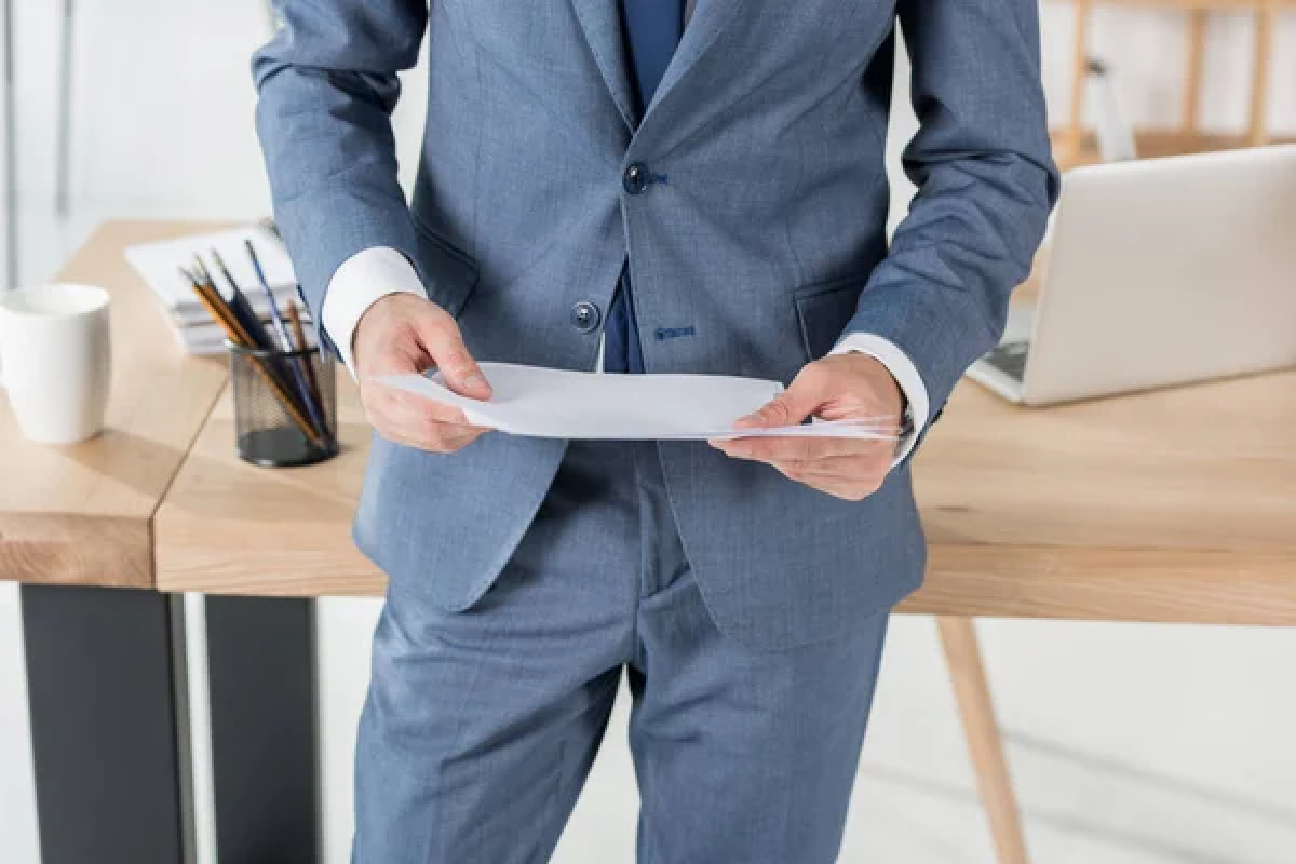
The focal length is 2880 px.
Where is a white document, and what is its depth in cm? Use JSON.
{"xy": [618, 407], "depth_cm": 156.9}
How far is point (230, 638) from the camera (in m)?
2.32
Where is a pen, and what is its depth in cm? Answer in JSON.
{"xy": [286, 340], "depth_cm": 203.2}
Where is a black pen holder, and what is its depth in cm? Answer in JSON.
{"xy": [284, 405], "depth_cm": 201.7}
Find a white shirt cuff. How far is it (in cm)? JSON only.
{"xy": [901, 379], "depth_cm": 162.5}
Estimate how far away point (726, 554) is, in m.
1.66
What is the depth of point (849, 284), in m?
1.69
